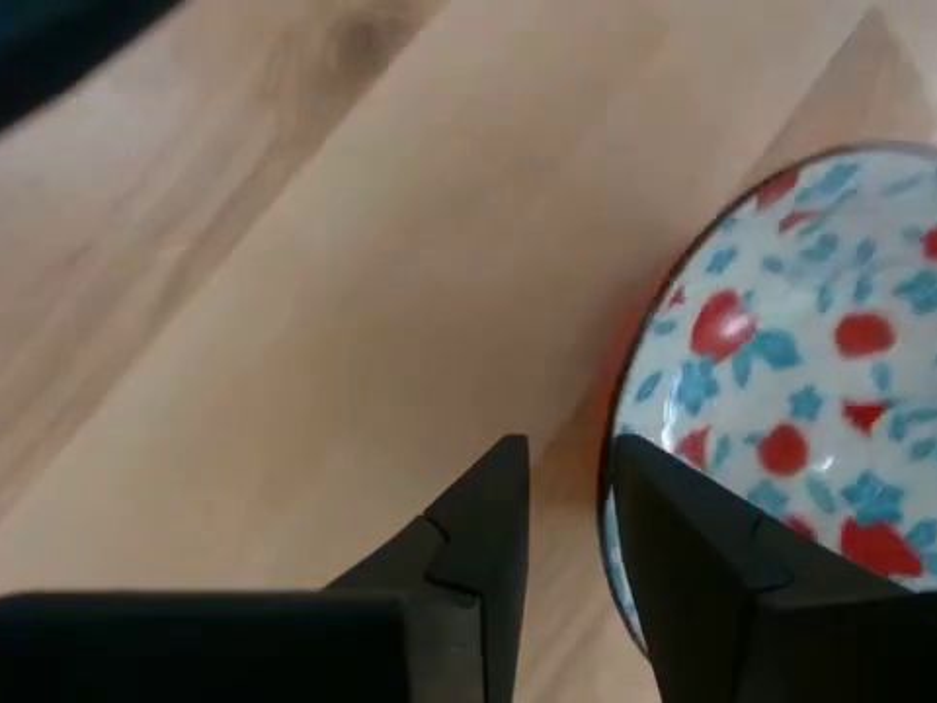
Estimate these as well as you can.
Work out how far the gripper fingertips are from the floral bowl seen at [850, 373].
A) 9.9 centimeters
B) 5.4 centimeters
A
